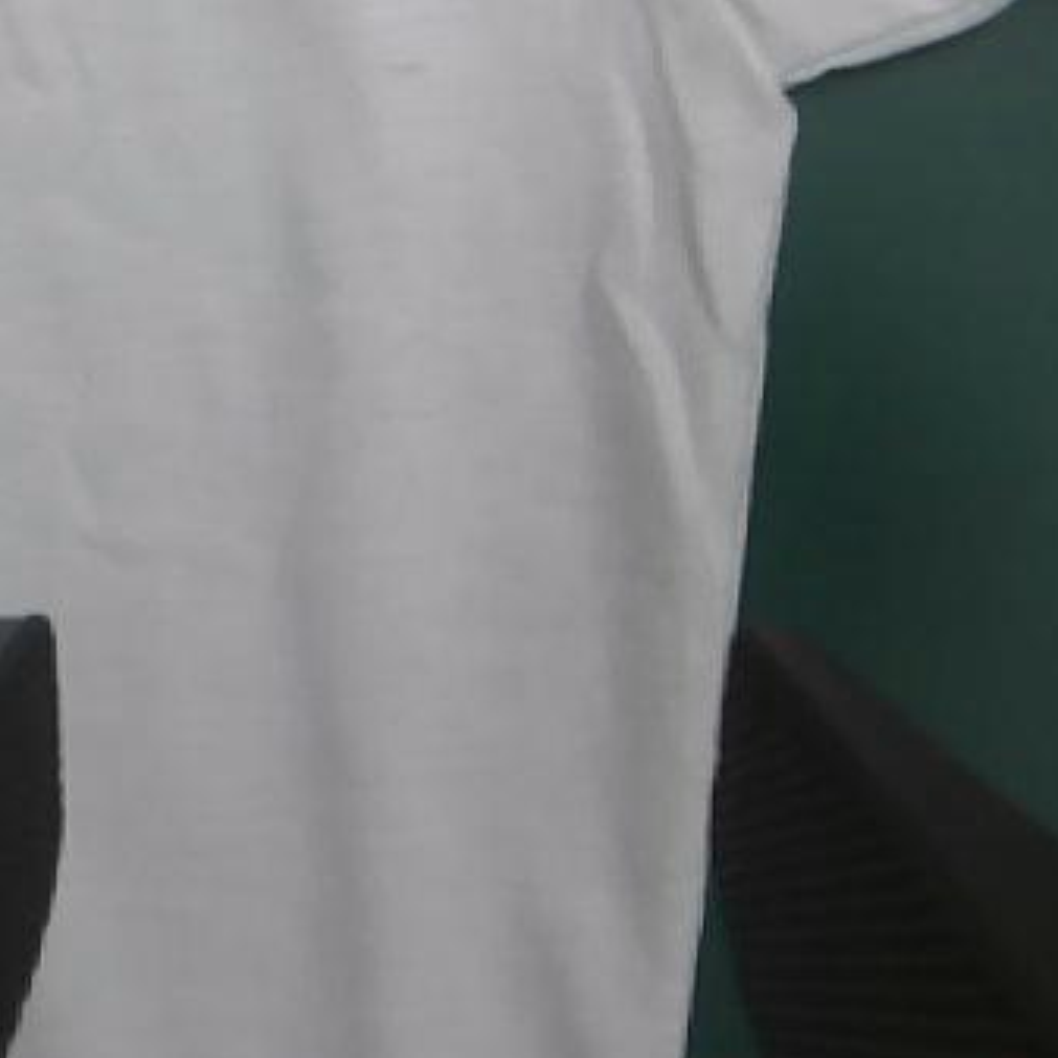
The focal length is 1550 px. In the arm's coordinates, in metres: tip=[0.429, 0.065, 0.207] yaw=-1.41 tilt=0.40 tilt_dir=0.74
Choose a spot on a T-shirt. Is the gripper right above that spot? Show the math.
T-shirt: pixel (127, 145)
Going straight down, the gripper lands at: (554, 510)
Error right in the picture ~ -0.072 m
Error up in the picture ~ 0.057 m
Picture right, in the arm's axes = (cos(yaw), sin(yaw)) = (cos(-1.41), sin(-1.41)) = (0.160, -0.987)
Picture up, in the arm's axes = (-sin(yaw), cos(yaw)) = (0.987, 0.160)
Move = error right * picture right + error up * picture up = -0.072 * (0.160, -0.987) + 0.057 * (0.987, 0.160) = (0.045, 0.080) m
Goal = tip + move = (0.429, 0.065) + (0.045, 0.080) = (0.474, 0.145) m
Length of the move = sqrt(0.045**2 + 0.080**2) = 0.092 m
Lined up (within 0.02 m)? 0.092 >= 0.02, so no
